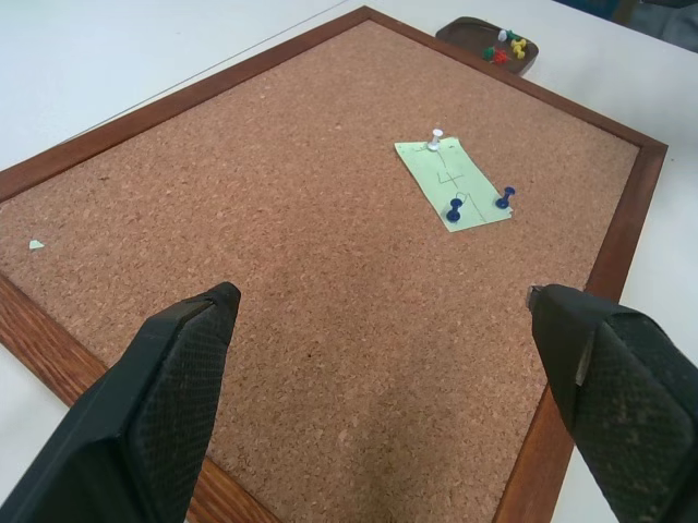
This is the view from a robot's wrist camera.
(1) Which one is closer up, the spot at pixel (225, 41) or the dark tray at (484, 29)?
Solution: spot at pixel (225, 41)
(2) Which one is closer up, the spot at pixel (570, 373) or the spot at pixel (426, 354)?
Solution: spot at pixel (570, 373)
(3) Which one is closer up, the spot at pixel (228, 186) or the spot at pixel (399, 359)?
Solution: spot at pixel (399, 359)
(4) Which one is closer up, the spot at pixel (302, 440) or the spot at pixel (461, 242)?
Solution: spot at pixel (302, 440)
(5) How far does the spot at pixel (426, 354) sit from the dark tray at (484, 29)? Answer in centimetres. Just the number.
Solution: 38.1
(6) What's the spatial distance between the spot at pixel (570, 373) and the spot at pixel (461, 242)? Answer in centimetres. Just the number.
Solution: 16.4
